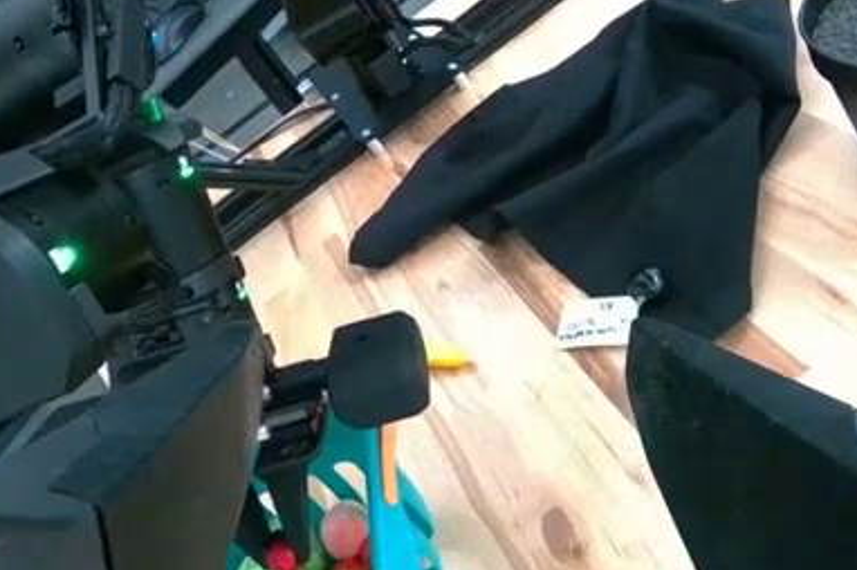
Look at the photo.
On screen, must the black cloth @ (606, 158) move down or up to reach the small white tag @ (597, 317)?
Answer: Down
right or left: the small white tag @ (597, 317) position relative to gripper in the photo?
Answer: Right
Are the jaws located right of the black cloth @ (606, 158) in this frame? (Y/N)
Answer: N
Would a 200 mm advance along the gripper axis move the fingertips beyond the level of the black cloth @ (606, 158)? (Y/N)
Answer: N
